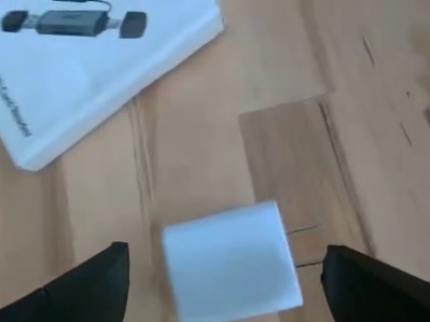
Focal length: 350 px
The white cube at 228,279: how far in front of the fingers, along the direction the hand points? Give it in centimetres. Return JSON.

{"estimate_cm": 0.9}

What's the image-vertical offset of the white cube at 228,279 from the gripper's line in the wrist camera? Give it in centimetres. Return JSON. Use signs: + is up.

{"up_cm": -1.5}

